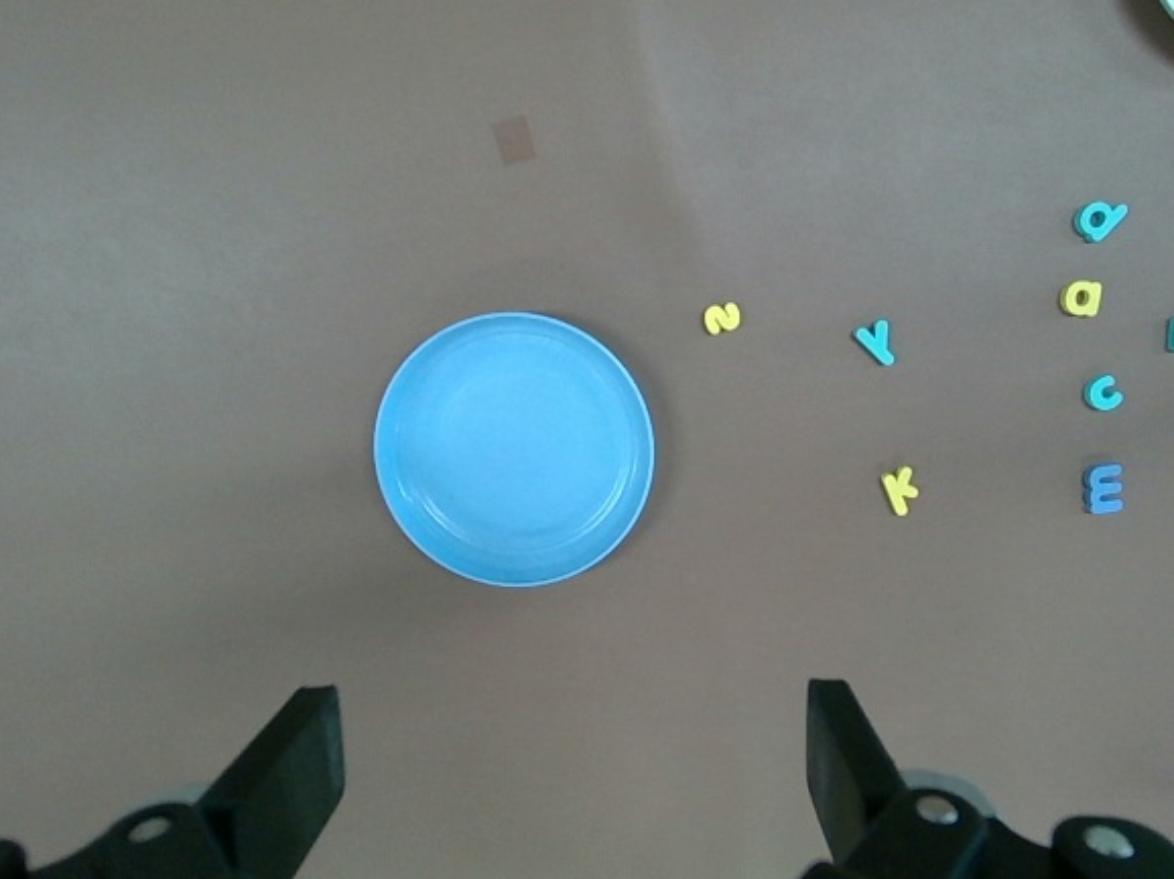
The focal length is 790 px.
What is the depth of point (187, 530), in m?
0.588
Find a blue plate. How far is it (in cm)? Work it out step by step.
Position in the image: (514, 427)
Edges: (374, 449), (653, 449)
Apparent span = 653 - 374 = 279 px
Actual span ~ 19.7 cm
Depth = focal length * actual span / apparent span = 790 * 19.7 / 279 = 55.8 cm
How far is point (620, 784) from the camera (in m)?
0.622
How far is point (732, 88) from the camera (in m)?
0.540
